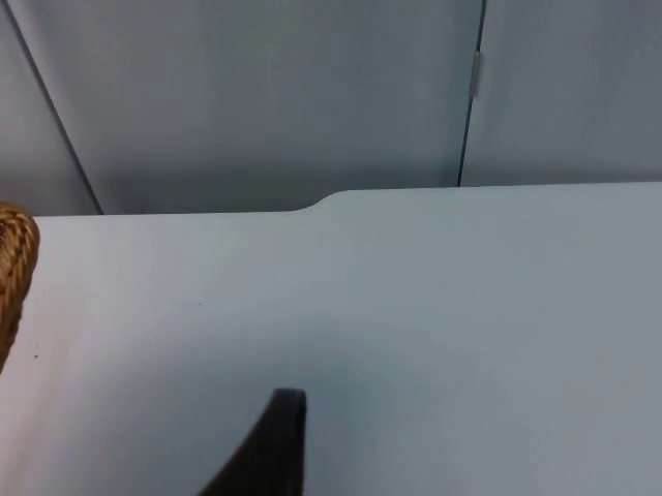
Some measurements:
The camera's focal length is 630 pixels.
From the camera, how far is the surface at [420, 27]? I'd estimate 558 mm.
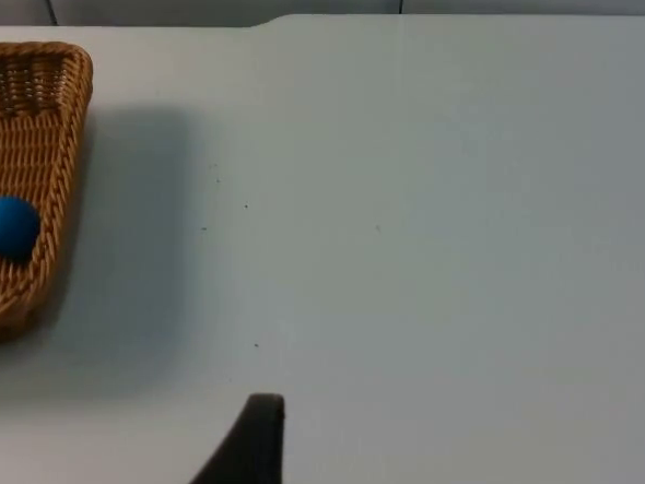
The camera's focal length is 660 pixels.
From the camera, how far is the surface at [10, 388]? I'd estimate 436 mm.
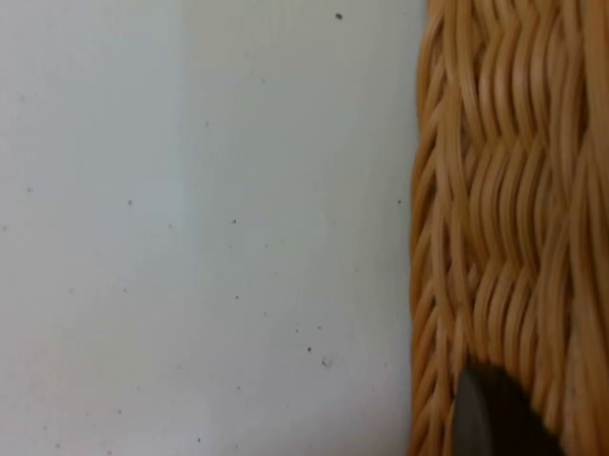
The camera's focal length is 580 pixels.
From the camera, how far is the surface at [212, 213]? I'd estimate 120 mm.
